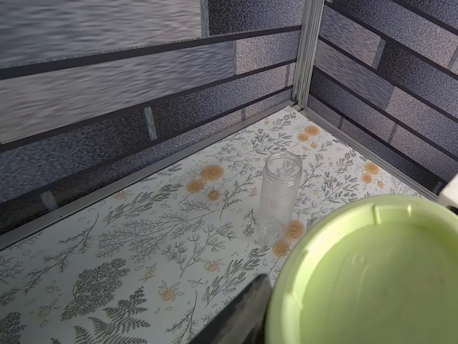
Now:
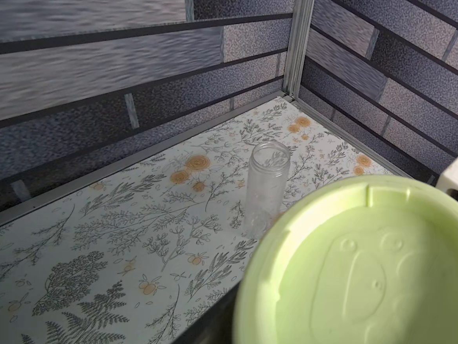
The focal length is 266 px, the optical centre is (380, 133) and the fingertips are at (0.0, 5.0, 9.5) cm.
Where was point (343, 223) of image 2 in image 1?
[354, 240]
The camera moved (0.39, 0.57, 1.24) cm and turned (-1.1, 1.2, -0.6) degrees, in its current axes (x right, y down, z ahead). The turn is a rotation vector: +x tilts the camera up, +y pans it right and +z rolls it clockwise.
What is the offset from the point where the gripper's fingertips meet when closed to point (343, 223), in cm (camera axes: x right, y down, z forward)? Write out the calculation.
Same point in image 1: (354, 240)
Lens distortion: small, but non-square pixels can throw off triangulation
Estimated depth ≈ 8.9 cm
Right of the camera ≈ -1.2 cm
Down from the camera ≈ 2.8 cm
From the fingertips = (right, down, depth) - fingertips = (-1.2, 2.8, 8.9) - (0.0, 5.0, 9.5) = (-1.2, -2.2, -0.6) cm
Is that point where the fingertips would close? no
